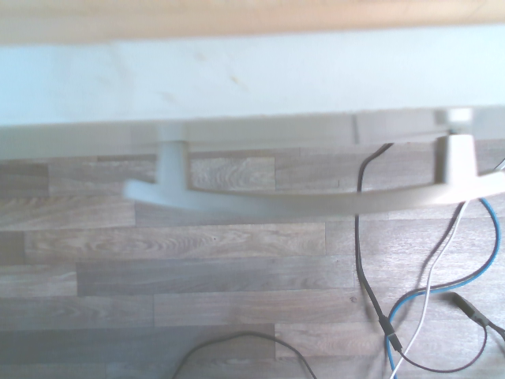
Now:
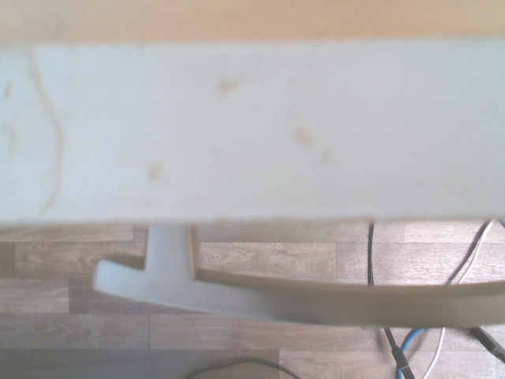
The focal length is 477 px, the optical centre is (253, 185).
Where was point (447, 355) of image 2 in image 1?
[432, 324]
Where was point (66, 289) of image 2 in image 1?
[74, 273]
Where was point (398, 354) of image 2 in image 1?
[385, 323]
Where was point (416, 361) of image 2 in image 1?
[402, 330]
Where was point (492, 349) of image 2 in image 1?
[472, 315]
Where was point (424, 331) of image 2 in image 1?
[410, 301]
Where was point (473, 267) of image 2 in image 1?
[454, 240]
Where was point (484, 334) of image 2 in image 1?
[464, 302]
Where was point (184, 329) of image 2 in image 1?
[185, 307]
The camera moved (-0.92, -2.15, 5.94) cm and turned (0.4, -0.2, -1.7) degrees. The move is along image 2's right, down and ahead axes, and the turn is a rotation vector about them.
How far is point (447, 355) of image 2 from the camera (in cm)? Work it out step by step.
In image 1: (432, 324)
Lens distortion: small
Without the rotation = (432, 324) rotated by (-0.4, 0.2, 1.7) degrees = (430, 333)
Disparity in y = 333 - 355 = -22 px
Pixels from centre = 333 - 185 = 148 px
Depth = (focal length * move down - pixels from centre * move ahead) / disparity = (477 * (-2.15) - 148 * 5.94) / (-22) = (-1025.55 - 879.12) / (-22) = -1904.67 / (-22) = 86.6 cm
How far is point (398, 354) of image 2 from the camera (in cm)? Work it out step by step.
In image 1: (385, 323)
Lens distortion: small
Without the rotation = (385, 323) rotated by (-0.4, 0.2, 1.7) degrees = (383, 331)
Disparity in y = 331 - 354 = -23 px
Pixels from centre = 331 - 185 = 146 px
Depth = (focal length * move down - pixels from centre * move ahead) / disparity = (477 * (-2.15) - 146 * 5.94) / (-23) = (-1025.55 - 867.24) / (-23) = -1892.79 / (-23) = 82.3 cm
